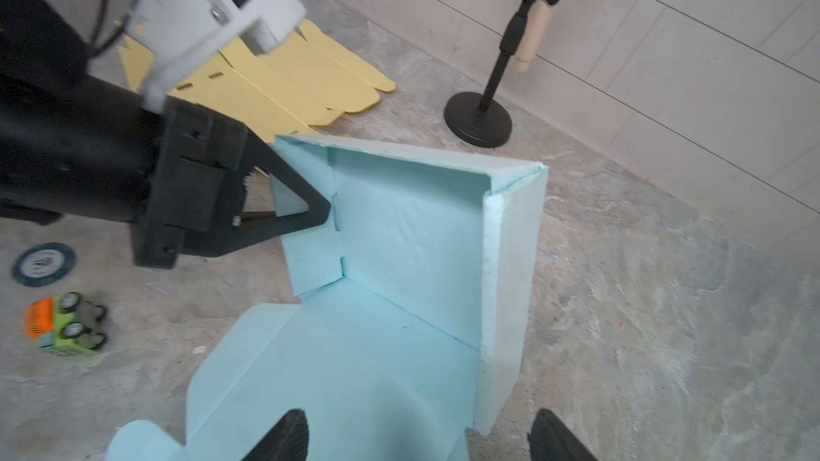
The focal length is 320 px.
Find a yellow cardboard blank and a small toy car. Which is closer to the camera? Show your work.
Yellow cardboard blank: at (316, 37), depth ≈ 54.3 cm
Small toy car: at (63, 319), depth ≈ 24.0 cm
Comparison: 24.0 < 54.3
Answer: small toy car
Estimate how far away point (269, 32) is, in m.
0.161
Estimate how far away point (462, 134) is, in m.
0.496
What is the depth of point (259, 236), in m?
0.185
